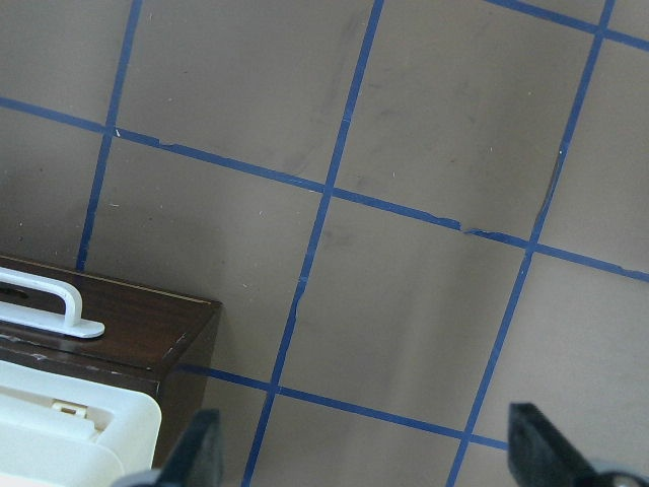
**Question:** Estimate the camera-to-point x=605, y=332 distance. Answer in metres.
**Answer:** It's 0.547 metres away.

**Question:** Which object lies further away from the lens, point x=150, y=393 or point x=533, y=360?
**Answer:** Point x=533, y=360 is the farther one.

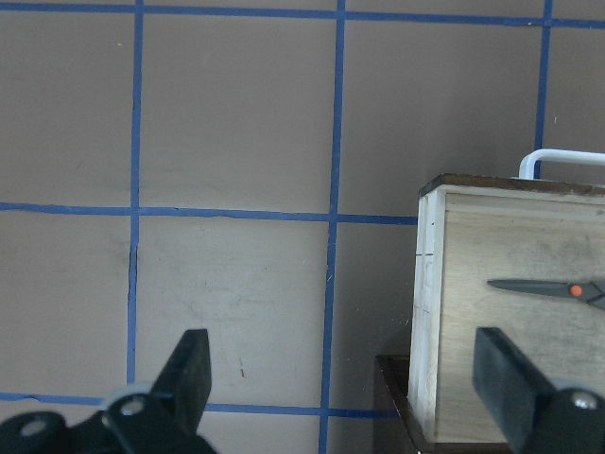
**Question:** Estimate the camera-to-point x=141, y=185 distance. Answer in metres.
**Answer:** It's 0.532 metres away.

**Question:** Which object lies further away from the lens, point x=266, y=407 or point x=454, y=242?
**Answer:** Point x=266, y=407 is the farther one.

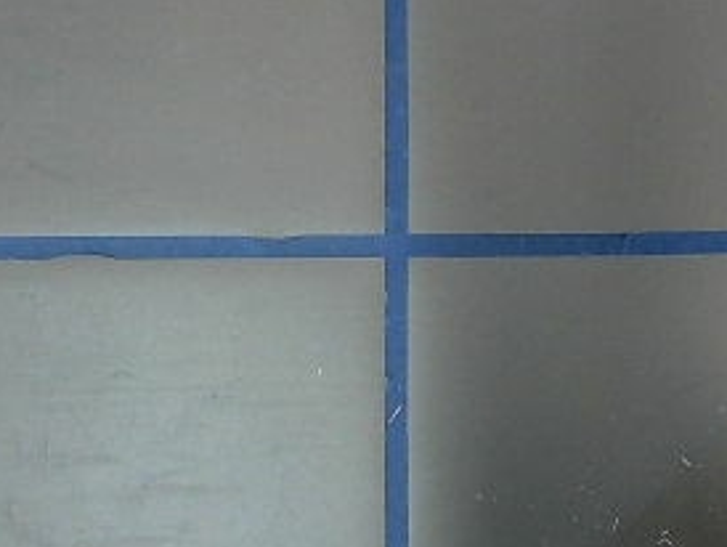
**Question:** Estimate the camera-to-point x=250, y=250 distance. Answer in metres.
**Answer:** It's 0.532 metres away.

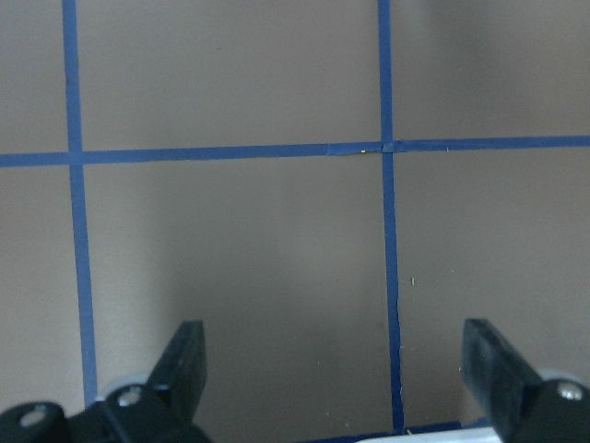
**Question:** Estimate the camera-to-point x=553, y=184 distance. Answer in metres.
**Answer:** It's 0.379 metres away.

